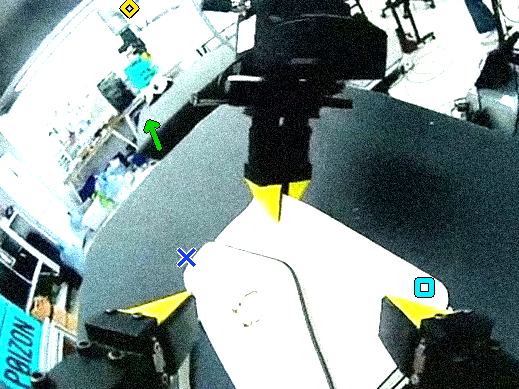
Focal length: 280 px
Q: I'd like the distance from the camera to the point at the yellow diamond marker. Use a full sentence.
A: The distance from the camera to the point at the yellow diamond marker comes out to 37.4 inches.
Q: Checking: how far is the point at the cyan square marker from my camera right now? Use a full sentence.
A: The z-distance from the camera to the point at the cyan square marker is 4.6 inches.
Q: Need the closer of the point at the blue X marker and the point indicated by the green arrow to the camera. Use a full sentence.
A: Measured from the camera, the closer of the point at the blue X marker and the point indicated by the green arrow is the point at the blue X marker.
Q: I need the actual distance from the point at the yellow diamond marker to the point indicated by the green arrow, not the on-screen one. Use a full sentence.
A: A string stretched from the point at the yellow diamond marker to the point indicated by the green arrow would measure 23.7 inches.
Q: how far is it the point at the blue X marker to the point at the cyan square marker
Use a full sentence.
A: The distance separating the point at the blue X marker and the point at the cyan square marker is roughly 12.2 inches.
